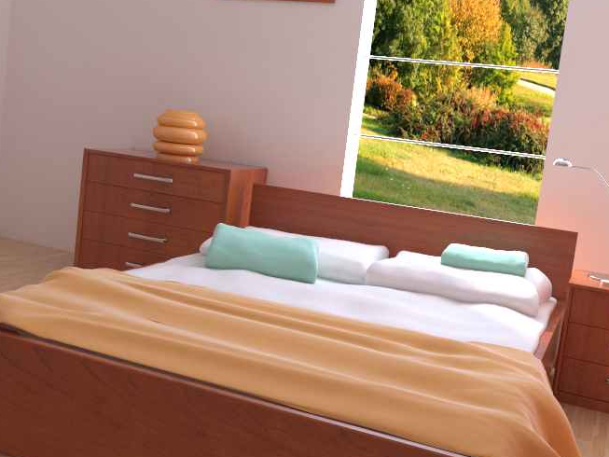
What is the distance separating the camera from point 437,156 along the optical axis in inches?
230

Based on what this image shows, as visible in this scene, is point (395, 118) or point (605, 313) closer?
point (605, 313)

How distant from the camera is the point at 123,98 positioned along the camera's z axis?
14.3 feet

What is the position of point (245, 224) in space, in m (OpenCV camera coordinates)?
(-0.28, -0.02, 3.95)

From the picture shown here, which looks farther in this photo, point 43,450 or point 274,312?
point 274,312

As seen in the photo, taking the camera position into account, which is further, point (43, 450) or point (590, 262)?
point (590, 262)

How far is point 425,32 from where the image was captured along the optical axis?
578cm

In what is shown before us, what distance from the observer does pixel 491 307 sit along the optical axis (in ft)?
9.41

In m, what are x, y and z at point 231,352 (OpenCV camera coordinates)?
(-0.17, 0.29, 1.94)

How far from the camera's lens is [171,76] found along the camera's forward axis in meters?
4.24

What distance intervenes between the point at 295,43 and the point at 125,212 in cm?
116

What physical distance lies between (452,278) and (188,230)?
1.35 meters

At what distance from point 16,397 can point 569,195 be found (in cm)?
251

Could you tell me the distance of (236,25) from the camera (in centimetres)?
409

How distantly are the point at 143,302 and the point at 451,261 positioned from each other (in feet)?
4.40

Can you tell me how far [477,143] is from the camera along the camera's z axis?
5773 mm

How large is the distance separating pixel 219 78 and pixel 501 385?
263cm

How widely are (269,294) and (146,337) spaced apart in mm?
782

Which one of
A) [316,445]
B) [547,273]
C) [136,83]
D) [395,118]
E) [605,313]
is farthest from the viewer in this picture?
[395,118]

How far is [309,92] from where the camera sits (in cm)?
398

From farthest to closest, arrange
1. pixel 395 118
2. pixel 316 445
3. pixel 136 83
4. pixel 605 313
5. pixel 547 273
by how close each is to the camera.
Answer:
pixel 395 118
pixel 136 83
pixel 547 273
pixel 605 313
pixel 316 445

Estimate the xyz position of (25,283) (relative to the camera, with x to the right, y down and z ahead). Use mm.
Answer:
(-1275, 250, 3715)

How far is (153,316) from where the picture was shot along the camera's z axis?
2.19m
